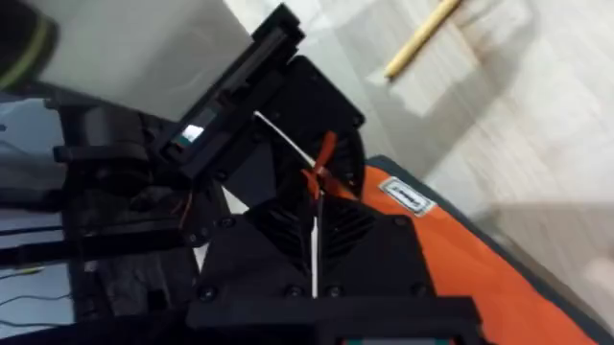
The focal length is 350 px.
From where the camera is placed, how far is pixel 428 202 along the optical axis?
25.1 cm

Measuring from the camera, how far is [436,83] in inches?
11.61

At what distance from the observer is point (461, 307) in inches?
3.99

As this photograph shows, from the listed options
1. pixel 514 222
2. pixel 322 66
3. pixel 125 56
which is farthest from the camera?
pixel 322 66

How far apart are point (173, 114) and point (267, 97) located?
0.150 feet

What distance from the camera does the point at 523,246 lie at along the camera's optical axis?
10.02 inches

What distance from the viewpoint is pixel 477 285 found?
0.204 m

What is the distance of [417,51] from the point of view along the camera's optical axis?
0.306 metres

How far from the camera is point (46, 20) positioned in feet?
0.266

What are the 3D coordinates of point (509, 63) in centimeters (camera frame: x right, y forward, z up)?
(15.3, 26.9, 8.0)

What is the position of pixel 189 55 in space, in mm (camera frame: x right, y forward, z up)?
(-47, 136, 44)

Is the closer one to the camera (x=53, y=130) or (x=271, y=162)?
(x=271, y=162)

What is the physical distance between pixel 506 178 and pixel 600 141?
2.43 inches

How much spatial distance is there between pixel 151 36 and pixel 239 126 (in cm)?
7.2

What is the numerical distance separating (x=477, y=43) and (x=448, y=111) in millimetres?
58

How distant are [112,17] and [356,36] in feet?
0.894

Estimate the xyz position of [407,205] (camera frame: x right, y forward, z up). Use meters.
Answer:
(0.067, 0.247, -0.027)

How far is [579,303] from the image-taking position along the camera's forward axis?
0.235 m

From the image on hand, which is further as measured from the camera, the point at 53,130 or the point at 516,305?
the point at 53,130

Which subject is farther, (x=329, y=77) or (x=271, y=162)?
(x=329, y=77)

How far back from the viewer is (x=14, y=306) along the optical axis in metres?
1.549

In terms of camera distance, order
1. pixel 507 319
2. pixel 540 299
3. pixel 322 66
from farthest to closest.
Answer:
pixel 322 66, pixel 540 299, pixel 507 319
